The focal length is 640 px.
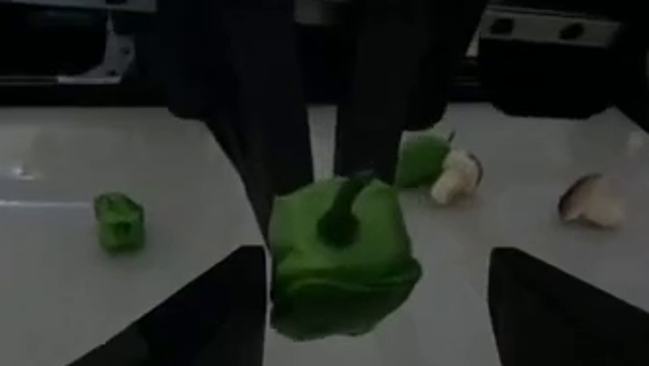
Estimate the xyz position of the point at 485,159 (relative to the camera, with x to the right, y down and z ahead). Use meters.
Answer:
(0.106, -0.016, 0.415)

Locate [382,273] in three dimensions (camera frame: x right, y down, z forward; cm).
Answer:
(1.1, 1.7, 11.8)

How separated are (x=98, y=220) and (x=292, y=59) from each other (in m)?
0.21

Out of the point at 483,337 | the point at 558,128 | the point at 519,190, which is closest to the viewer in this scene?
the point at 483,337

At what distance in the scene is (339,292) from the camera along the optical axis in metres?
0.12

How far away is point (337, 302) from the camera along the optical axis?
118 millimetres

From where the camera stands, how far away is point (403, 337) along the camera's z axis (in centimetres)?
27.5

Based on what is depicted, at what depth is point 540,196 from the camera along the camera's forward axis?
374 mm

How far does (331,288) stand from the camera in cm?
11.6

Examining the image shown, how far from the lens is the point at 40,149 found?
42.8 cm

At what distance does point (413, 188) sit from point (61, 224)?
20.3cm

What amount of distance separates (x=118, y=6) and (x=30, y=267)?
0.20 m

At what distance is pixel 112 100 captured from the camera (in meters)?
0.49

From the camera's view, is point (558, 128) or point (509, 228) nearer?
point (509, 228)

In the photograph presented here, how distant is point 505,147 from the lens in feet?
1.42

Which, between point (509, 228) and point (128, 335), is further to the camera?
point (509, 228)

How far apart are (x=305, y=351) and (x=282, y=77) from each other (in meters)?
0.15

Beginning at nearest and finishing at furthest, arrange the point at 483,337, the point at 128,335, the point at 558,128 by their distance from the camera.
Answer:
1. the point at 128,335
2. the point at 483,337
3. the point at 558,128

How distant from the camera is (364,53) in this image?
0.515ft

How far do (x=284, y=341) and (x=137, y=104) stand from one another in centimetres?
28.1

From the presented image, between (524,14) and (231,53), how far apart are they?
8.0 centimetres

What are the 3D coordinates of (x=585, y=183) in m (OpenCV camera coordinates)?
(0.143, 0.000, 0.345)

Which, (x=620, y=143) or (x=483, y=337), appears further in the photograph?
(x=620, y=143)
